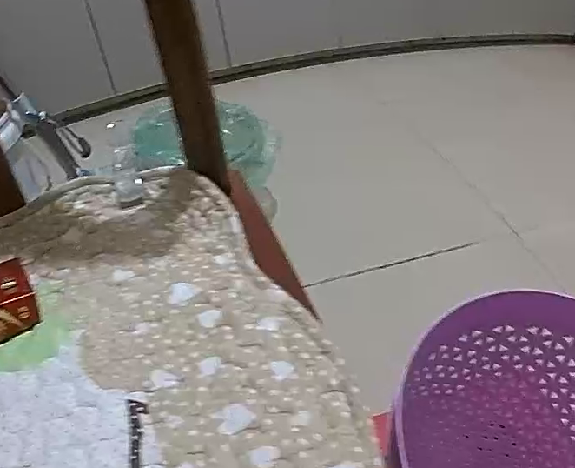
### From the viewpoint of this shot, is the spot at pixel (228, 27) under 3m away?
yes

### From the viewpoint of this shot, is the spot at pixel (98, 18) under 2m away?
yes

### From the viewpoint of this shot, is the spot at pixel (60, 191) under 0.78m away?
yes

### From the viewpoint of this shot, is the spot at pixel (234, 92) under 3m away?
yes

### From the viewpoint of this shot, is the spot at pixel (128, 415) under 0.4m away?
yes

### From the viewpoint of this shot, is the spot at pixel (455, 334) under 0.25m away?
no

